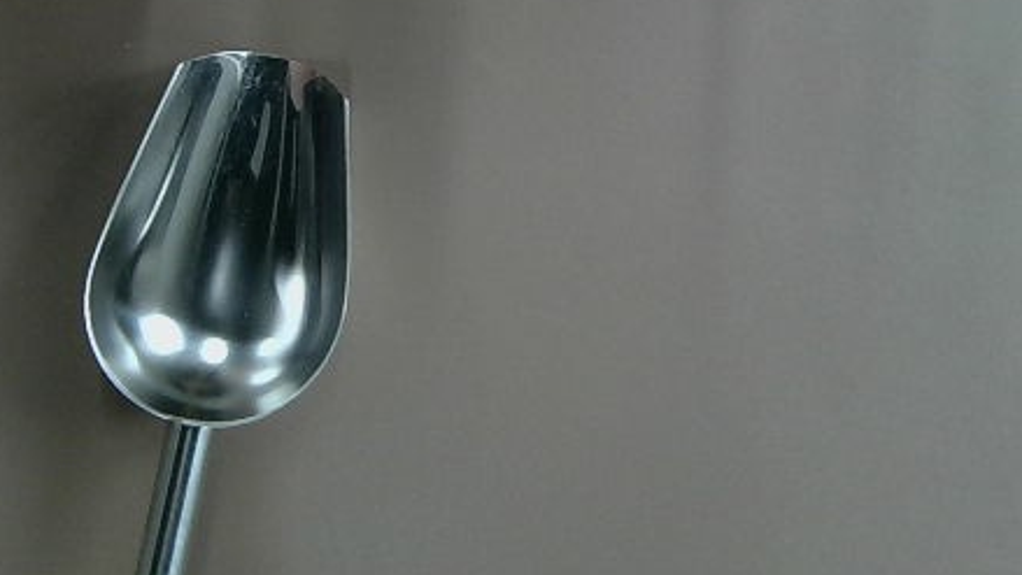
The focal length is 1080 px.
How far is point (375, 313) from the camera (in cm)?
45.9
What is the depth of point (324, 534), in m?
0.46
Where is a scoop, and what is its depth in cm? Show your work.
Pixel: (215, 294)
Edges: (86, 319), (287, 402)
Apparent size = √((287 - 86)² + (402 - 319)²) = 217 px
Physical size ≈ 8.2 cm
Distance from the camera = focal length · physical size / apparent size = 1080 · 8.2 / 217 = 40.8 cm
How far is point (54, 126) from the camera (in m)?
0.45
